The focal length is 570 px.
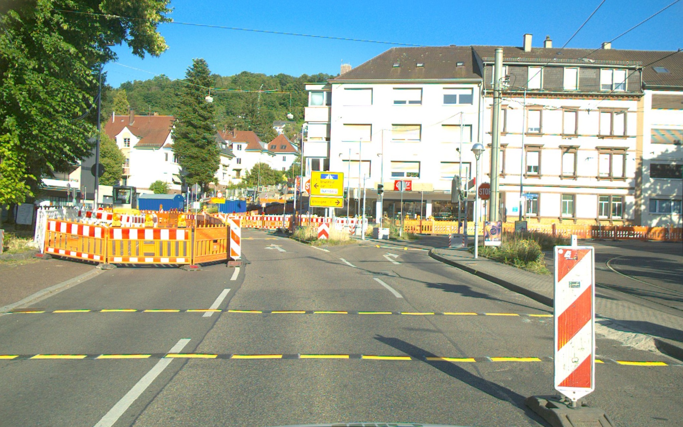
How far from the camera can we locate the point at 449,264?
18.1 m

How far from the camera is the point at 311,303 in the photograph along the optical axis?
9.67 metres

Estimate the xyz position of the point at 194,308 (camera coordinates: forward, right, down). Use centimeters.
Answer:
(900, -239, 147)

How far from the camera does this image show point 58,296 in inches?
410

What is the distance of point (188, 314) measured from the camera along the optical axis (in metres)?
8.48

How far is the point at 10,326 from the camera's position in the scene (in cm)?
763

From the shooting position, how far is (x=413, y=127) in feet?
160

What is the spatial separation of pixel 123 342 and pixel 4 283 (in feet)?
20.0

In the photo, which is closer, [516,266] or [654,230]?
[516,266]

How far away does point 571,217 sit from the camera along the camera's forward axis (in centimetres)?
4736

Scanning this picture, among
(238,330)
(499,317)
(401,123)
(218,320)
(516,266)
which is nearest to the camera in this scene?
(238,330)

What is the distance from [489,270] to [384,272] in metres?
2.70

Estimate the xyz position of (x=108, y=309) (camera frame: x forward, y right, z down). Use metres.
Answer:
(8.97, -3.73, 1.48)

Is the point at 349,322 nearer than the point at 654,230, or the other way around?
the point at 349,322

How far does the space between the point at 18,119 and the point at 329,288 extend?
10.8 metres

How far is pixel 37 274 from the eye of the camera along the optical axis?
42.3ft

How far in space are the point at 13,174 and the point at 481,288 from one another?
13.4 metres

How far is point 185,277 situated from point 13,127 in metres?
7.30

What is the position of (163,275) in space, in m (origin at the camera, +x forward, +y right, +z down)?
(13.50, -4.32, 1.47)

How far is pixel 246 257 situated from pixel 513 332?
13146mm

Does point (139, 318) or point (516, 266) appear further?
point (516, 266)

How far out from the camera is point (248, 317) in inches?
329

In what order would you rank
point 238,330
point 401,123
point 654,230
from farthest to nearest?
point 401,123 > point 654,230 > point 238,330
